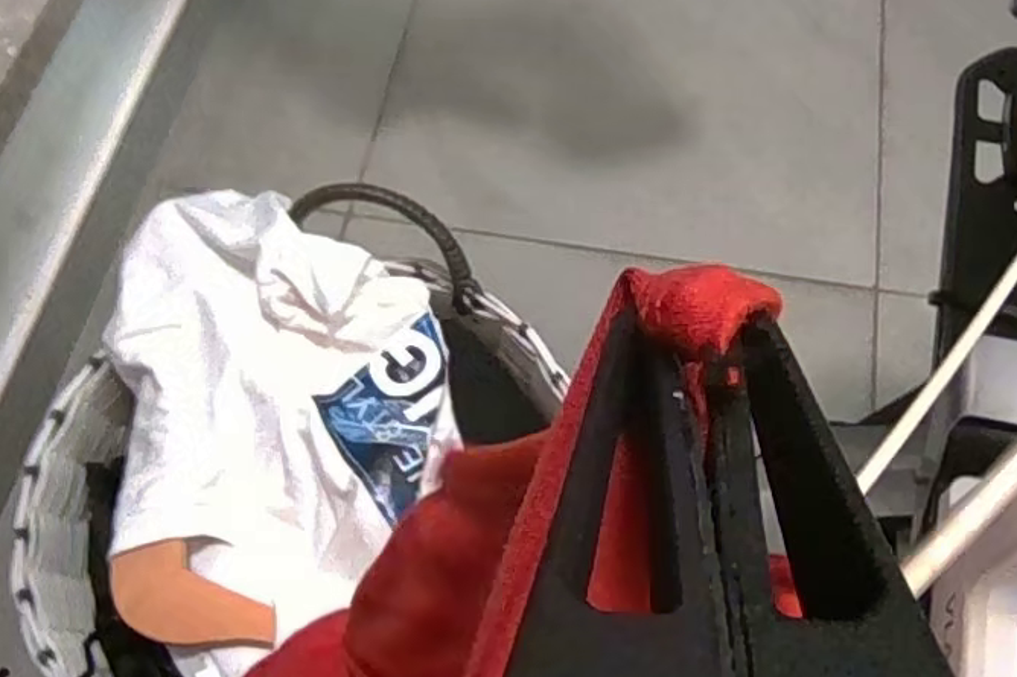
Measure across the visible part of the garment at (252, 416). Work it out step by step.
Physical size: about 21.6 cm
Edge pixels: (186, 539), (346, 245)
Apparent size = sqrt((346 - 186)^2 + (539 - 245)^2) = 335 px
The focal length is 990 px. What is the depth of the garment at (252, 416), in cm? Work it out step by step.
Distance = focal length * physical size / apparent size = 990 * 21.6 / 335 = 63.8 cm
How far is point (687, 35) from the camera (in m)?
1.295
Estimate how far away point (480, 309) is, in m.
0.695
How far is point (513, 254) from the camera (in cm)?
113.6
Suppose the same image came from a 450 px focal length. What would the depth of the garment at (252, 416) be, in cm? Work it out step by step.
Distance = focal length * physical size / apparent size = 450 * 21.6 / 335 = 29.0 cm
